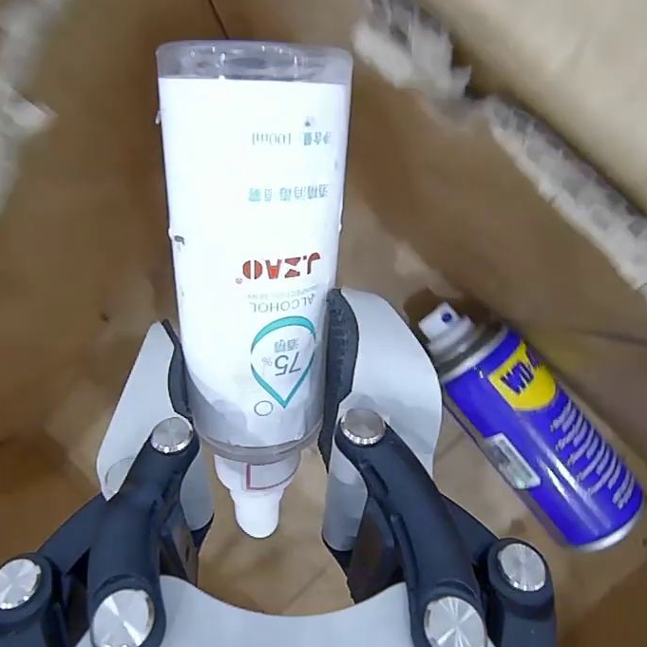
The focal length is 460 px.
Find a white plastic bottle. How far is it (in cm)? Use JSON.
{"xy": [251, 208], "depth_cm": 9.0}
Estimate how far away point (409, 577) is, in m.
0.069
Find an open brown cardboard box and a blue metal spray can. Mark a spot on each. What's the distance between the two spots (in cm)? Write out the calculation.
Open brown cardboard box: pixel (580, 18), depth ≈ 6.3 cm
Blue metal spray can: pixel (532, 437), depth ≈ 18.0 cm
Gap across the image ≈ 10.5 cm
Depth gap = 18.0 - 6.3 = 11.7 cm
Straight-line distance = sqrt(gap across the image^2 + depth gap^2) = sqrt(10.5^2 + 11.7^2) = 15.7 cm
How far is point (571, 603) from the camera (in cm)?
23.1
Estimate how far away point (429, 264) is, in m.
0.211
